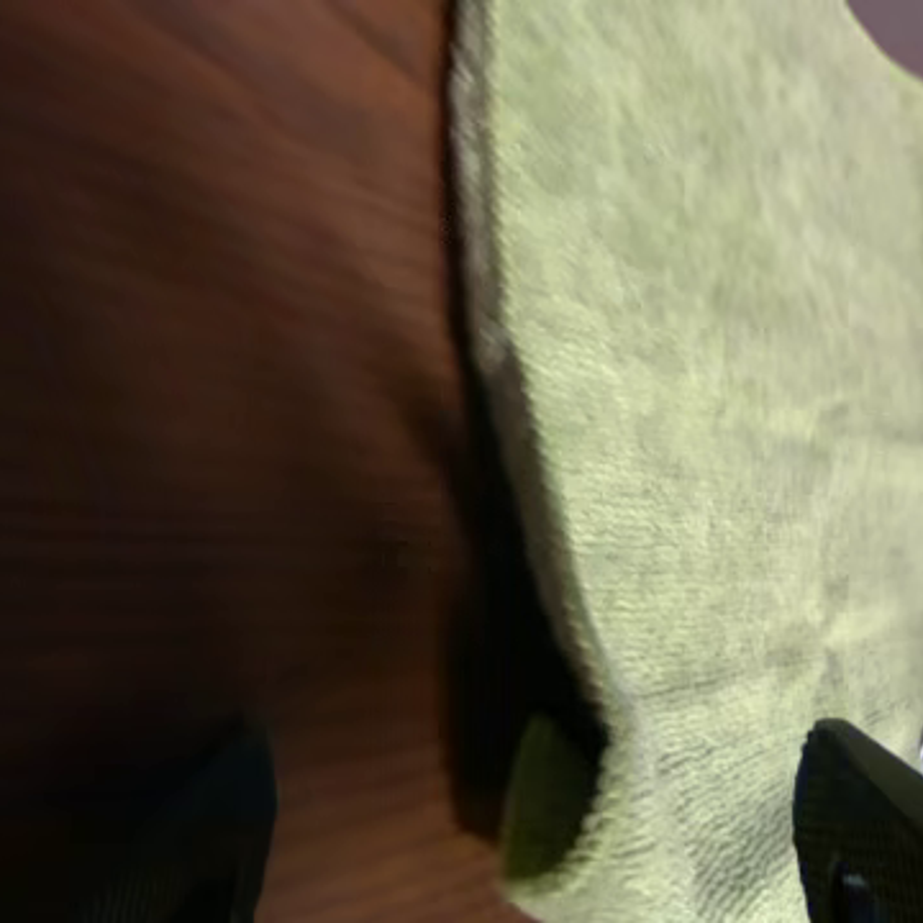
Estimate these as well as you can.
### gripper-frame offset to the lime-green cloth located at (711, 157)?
4.7 cm to the right, then 4.9 cm up, then 15.0 cm forward

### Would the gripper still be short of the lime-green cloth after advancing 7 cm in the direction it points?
Yes

